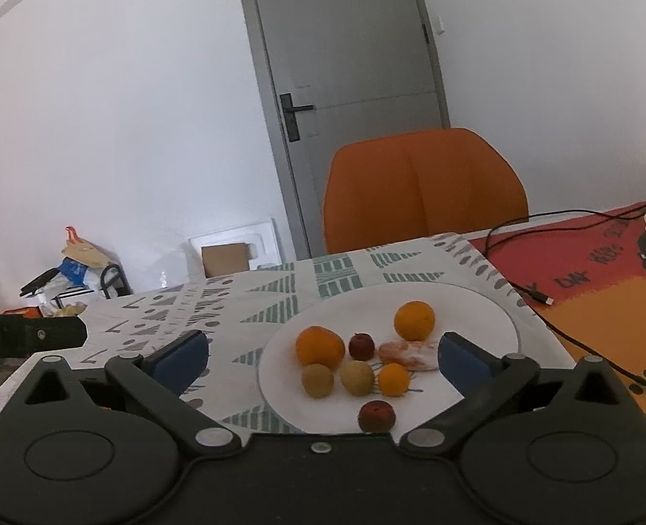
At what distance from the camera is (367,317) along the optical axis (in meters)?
0.347

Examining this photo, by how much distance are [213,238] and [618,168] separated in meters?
1.730

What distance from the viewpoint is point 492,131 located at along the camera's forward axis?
1.238 meters

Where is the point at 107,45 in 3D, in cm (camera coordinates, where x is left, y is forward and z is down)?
(115.9, 141.0, -114.6)

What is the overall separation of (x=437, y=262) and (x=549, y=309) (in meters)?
0.176

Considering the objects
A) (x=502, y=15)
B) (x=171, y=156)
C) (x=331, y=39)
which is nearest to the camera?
(x=502, y=15)

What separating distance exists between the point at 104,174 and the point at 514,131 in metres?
1.948

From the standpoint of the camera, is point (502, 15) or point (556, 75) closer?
point (556, 75)

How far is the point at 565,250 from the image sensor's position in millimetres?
428

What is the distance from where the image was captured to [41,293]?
1.618 m

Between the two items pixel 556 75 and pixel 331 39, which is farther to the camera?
pixel 331 39

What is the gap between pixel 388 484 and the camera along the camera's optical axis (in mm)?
47

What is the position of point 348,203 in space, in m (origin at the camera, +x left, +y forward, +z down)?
(-0.054, 0.761, -0.126)

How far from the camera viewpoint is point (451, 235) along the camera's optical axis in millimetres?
553

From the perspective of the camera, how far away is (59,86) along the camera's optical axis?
4.774 feet

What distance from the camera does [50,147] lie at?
1571 millimetres

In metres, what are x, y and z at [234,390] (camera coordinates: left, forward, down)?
(0.081, 0.309, 0.117)

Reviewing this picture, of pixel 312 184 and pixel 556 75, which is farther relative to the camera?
pixel 312 184

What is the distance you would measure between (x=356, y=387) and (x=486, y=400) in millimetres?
208

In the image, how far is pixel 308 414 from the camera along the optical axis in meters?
0.249

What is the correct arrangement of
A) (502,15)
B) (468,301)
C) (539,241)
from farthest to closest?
1. (502,15)
2. (539,241)
3. (468,301)

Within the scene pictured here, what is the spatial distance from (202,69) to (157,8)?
1.538 ft

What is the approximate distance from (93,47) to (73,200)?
0.883 meters
